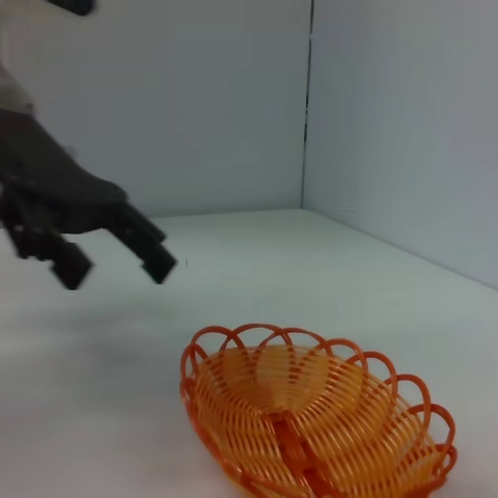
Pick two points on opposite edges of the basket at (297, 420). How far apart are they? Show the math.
True size: about 13.0 cm
Edge pixels: (187, 410), (446, 410)
Size in the image = 446 - 187 = 259 px
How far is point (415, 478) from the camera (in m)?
0.290
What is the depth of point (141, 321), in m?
0.511
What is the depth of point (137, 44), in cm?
79.1
